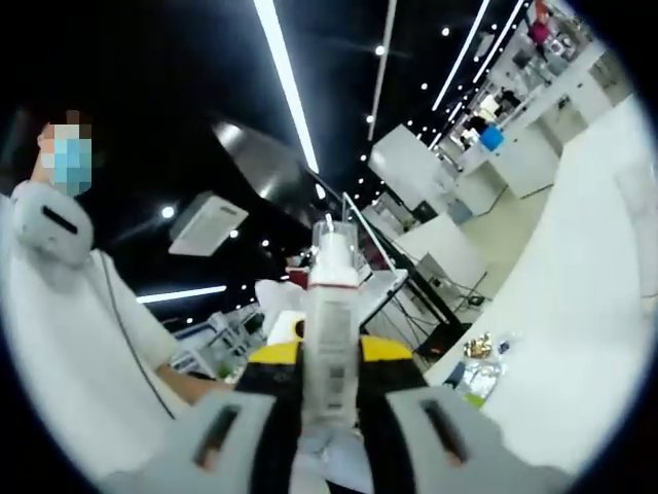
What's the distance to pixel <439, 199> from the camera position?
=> 400 centimeters.
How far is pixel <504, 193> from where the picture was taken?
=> 272 centimeters.
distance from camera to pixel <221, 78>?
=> 136 centimeters.
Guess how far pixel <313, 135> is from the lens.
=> 312 centimeters.
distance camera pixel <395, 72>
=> 277 centimeters.
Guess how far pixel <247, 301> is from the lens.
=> 542 centimeters.
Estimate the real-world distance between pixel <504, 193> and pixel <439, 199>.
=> 147 centimeters.
